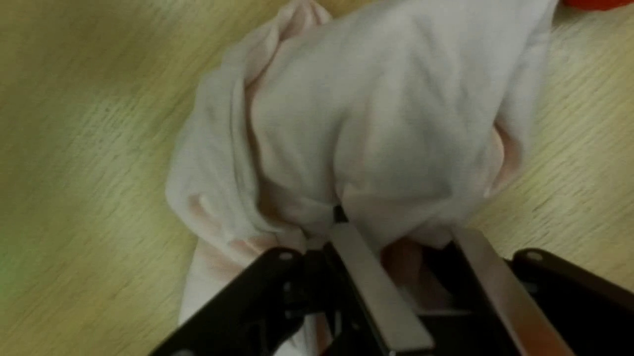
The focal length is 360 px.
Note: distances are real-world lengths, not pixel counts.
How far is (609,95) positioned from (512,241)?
0.077 m

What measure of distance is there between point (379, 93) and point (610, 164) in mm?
122

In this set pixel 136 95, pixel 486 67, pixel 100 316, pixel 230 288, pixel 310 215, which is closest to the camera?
pixel 230 288

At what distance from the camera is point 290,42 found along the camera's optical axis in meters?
0.141

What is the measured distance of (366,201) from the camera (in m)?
0.133

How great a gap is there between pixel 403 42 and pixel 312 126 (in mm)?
42

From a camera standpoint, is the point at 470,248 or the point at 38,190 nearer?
the point at 470,248

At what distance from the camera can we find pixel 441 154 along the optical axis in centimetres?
12.6

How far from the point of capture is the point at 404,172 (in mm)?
128

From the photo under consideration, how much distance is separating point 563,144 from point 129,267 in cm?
22.6

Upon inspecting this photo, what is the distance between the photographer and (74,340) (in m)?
0.214

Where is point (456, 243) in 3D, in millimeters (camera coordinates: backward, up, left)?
(-129, -23, -49)

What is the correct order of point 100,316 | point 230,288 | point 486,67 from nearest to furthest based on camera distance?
point 230,288 < point 486,67 < point 100,316

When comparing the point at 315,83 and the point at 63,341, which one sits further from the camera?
the point at 63,341

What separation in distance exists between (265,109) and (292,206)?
40 millimetres

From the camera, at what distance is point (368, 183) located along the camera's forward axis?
131mm

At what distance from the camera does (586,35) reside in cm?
15.2

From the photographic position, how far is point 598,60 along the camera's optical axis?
155mm

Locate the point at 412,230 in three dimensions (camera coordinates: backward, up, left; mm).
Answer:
(-135, -19, -35)

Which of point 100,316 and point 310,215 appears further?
point 100,316

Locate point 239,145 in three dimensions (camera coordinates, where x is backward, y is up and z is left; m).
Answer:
(-0.137, 0.013, 0.030)

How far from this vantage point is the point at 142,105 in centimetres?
17.2

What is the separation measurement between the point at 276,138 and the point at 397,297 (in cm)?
7.4
